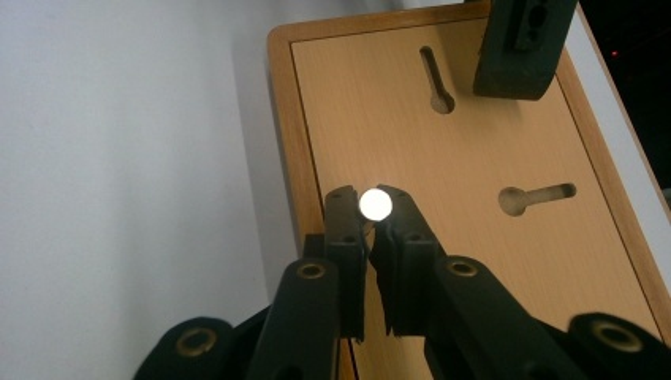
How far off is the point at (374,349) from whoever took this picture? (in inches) 3.7
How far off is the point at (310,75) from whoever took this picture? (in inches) 4.7
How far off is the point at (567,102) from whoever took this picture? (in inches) 5.3
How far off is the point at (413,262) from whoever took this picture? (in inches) 2.8
